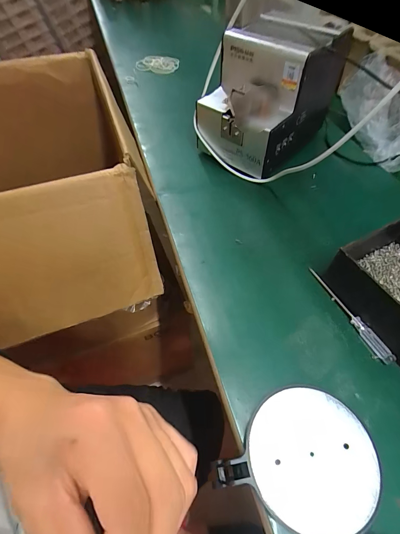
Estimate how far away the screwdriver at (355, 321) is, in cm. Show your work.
Edges: (309, 270), (393, 363)
Physical span across the view ≈ 12.7 cm
Apparent span = sqrt((393 - 309)^2 + (363 - 270)^2) = 125 px
Focal length ≈ 290 px
Distance = focal length * physical span / apparent span = 290 * 12.7 / 125 = 29.5 cm
